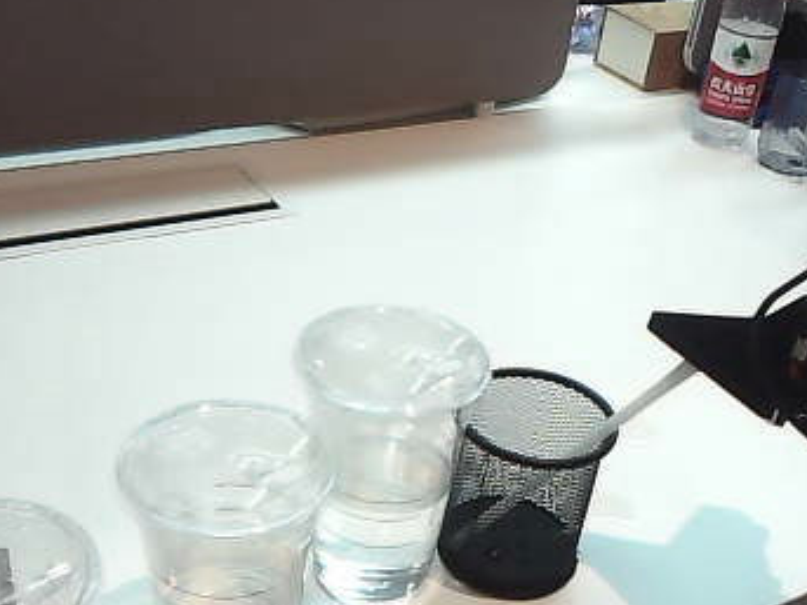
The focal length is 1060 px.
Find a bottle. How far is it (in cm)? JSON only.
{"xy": [751, 17], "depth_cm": 116.8}
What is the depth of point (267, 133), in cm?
109.3
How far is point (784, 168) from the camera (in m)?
1.192
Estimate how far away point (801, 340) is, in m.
0.504
